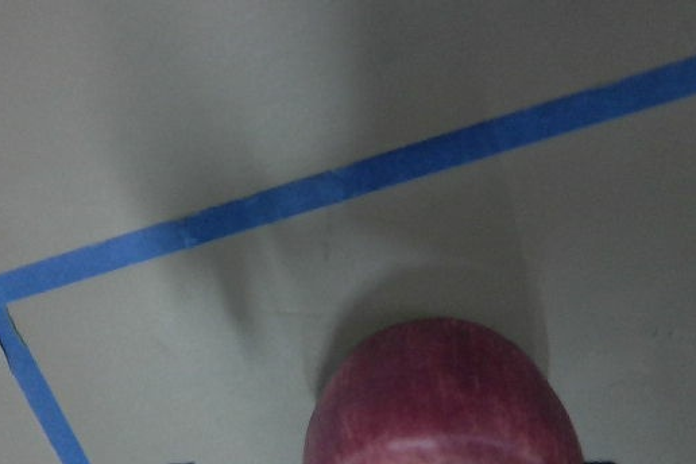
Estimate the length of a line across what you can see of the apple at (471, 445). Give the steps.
Actual span ≈ 6.9 cm
Endpoints: (305, 445), (579, 445)
Apparent span = 579 - 305 = 274 px
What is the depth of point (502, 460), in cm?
14.2
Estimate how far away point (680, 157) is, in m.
0.168
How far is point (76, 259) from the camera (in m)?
0.188
